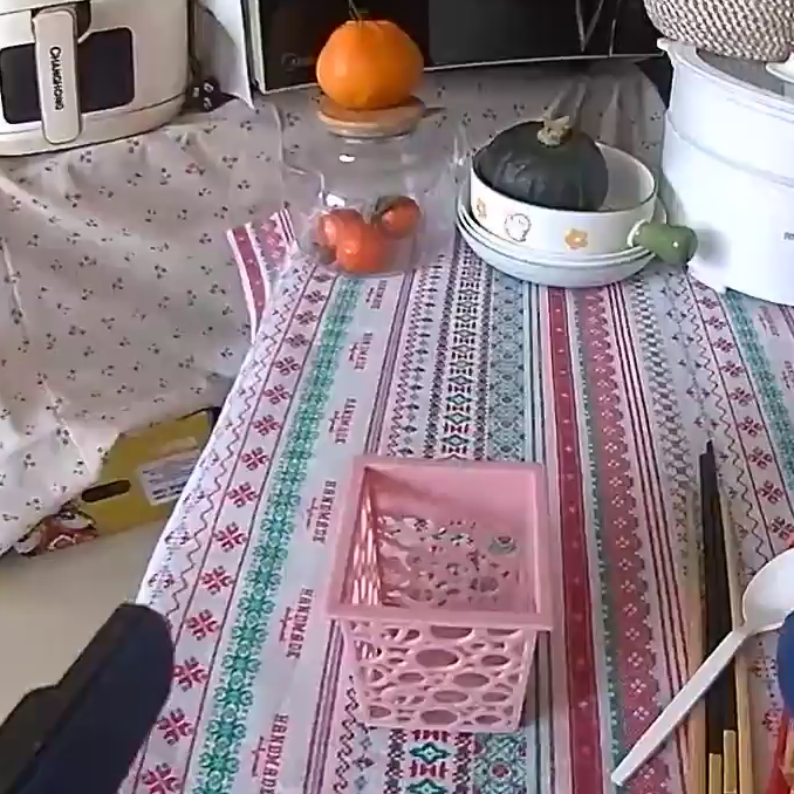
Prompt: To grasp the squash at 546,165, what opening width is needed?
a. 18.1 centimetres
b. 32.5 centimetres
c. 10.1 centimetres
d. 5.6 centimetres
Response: c

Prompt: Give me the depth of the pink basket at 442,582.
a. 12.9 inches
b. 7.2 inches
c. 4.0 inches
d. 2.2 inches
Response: a

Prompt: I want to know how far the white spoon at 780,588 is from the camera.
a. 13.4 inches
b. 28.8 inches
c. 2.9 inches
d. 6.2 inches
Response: a

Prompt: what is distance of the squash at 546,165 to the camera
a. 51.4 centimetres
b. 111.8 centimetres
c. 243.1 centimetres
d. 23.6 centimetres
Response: a

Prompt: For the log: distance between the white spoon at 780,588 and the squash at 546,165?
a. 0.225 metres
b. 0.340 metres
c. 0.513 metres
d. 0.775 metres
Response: b

